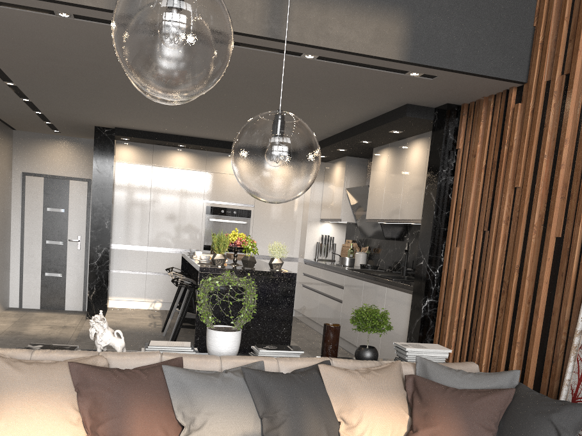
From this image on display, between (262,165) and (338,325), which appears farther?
(338,325)

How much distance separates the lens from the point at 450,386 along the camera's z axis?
3074 millimetres

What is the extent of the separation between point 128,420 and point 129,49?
6.22 ft

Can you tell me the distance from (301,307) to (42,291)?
13.1 feet

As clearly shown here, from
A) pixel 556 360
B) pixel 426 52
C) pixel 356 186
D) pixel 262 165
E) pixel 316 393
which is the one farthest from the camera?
pixel 356 186

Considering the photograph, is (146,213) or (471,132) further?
(146,213)

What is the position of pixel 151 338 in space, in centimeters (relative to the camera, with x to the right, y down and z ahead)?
(-152, 131, 596)

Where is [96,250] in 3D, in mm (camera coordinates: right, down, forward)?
(-2580, 436, 7403)

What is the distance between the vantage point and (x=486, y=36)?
3864mm

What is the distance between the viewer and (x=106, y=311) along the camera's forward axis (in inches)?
292

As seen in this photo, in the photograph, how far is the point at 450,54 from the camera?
3.80 meters

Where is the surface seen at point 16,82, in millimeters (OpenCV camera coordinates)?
(-2487, -1210, 5289)

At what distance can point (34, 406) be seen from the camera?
2.43 metres

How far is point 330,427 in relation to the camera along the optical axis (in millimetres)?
2756

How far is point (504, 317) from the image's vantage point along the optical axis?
149 inches

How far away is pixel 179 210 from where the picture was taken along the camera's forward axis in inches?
315

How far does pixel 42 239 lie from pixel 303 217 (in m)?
3.98

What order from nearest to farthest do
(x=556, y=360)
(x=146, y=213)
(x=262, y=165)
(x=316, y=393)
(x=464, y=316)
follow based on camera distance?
(x=262, y=165), (x=316, y=393), (x=556, y=360), (x=464, y=316), (x=146, y=213)

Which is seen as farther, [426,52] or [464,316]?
[464,316]

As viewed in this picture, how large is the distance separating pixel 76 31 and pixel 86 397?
2334 mm

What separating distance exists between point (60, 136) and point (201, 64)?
825 cm

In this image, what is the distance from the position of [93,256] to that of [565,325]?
591cm

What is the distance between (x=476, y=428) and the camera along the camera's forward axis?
275 cm
